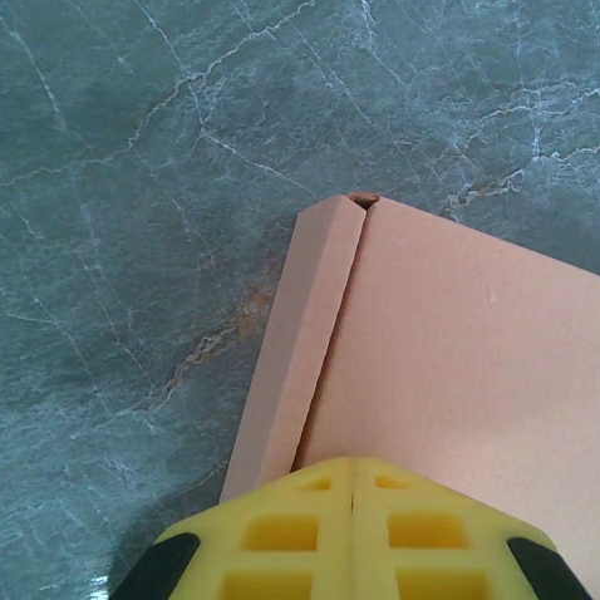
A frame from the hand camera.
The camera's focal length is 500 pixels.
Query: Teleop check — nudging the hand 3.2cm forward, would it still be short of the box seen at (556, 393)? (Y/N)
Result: N
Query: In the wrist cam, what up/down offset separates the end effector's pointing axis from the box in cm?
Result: up: 0.7cm
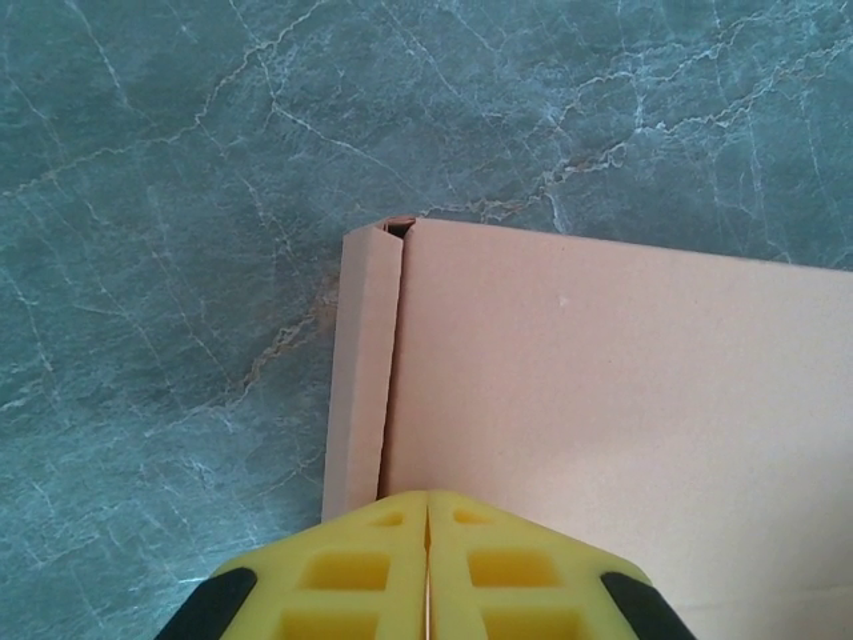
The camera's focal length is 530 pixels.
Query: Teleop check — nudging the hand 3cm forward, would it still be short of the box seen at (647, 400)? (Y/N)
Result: N
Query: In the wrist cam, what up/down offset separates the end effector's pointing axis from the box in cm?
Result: up: 1.2cm
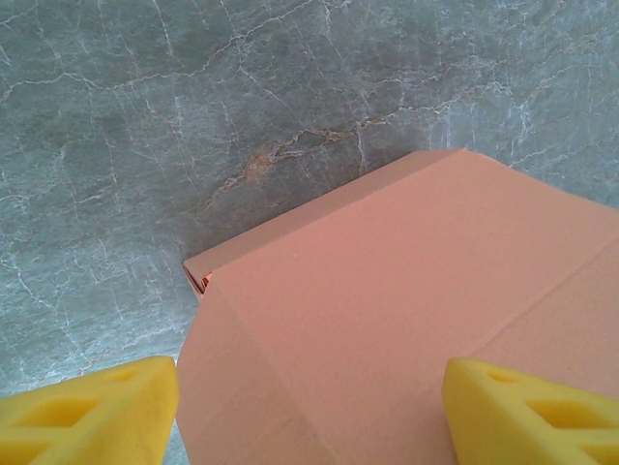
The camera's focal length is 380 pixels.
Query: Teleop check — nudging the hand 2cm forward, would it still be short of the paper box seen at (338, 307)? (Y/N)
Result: Y
